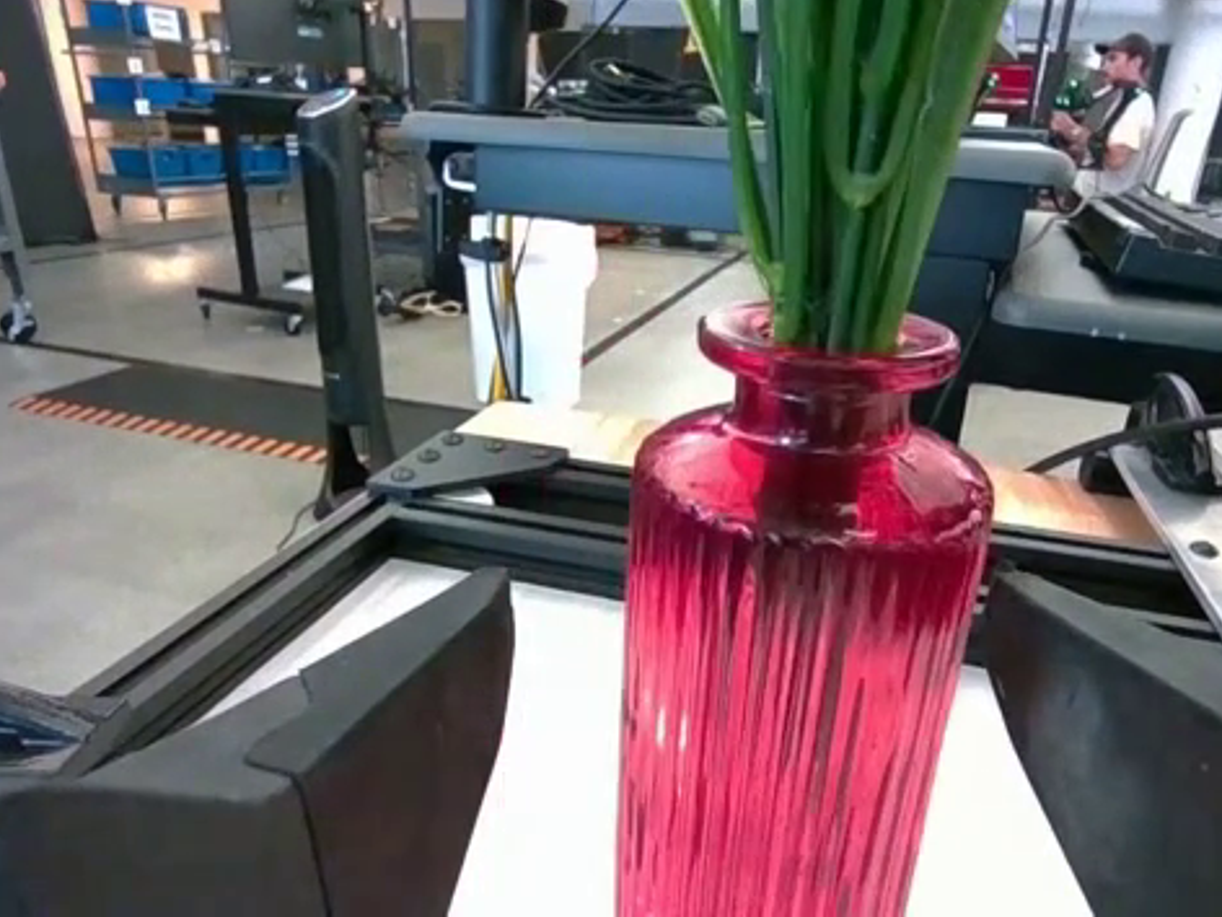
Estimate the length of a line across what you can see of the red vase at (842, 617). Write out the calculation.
True span ≈ 4.5 cm
Opposite edges: (629, 607), (970, 624)
Apparent span = √((970 - 629)² + (624 - 607)²) = 341 px
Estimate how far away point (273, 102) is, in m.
3.211
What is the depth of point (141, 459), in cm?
231.0
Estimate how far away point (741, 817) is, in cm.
11.2
